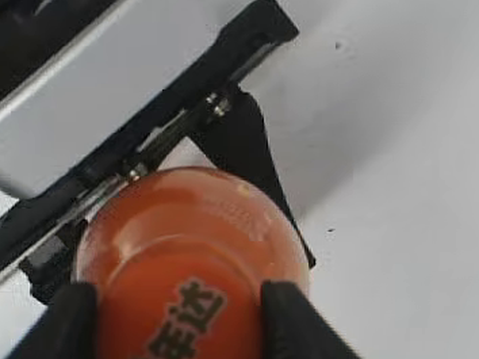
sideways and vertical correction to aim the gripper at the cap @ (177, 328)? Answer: left 0.001 m and up 0.010 m
